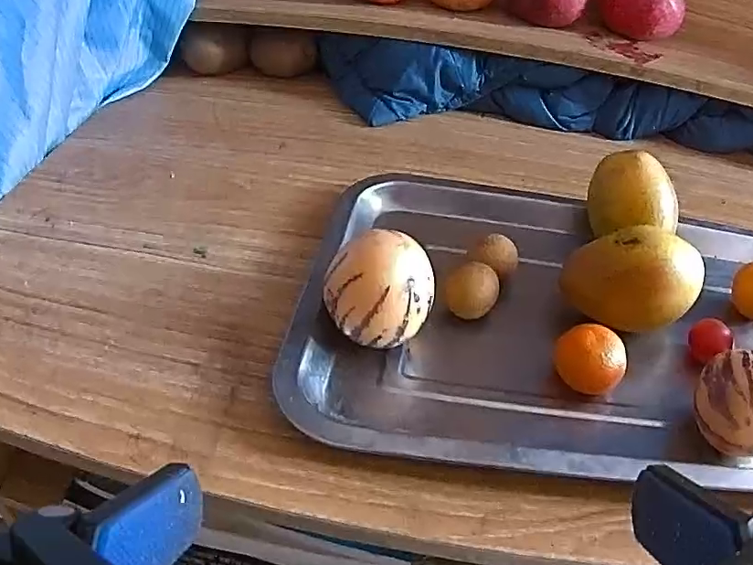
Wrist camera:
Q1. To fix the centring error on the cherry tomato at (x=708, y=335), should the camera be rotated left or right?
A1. Right.

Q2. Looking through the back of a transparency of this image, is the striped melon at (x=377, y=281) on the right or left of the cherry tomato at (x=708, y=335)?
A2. Right.

